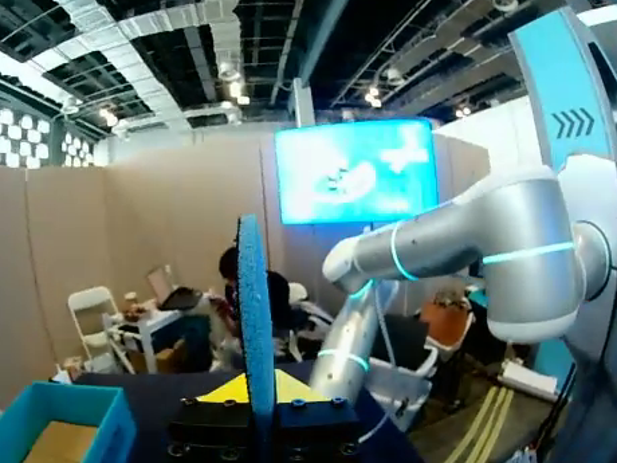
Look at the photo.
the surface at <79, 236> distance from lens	6.0 ft
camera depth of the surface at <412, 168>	5.3 ft
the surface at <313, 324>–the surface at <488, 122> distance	8.7 ft
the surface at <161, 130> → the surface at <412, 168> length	23.2 ft
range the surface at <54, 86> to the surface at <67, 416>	20.4 ft
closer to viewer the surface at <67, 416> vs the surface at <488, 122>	The surface at <67, 416>
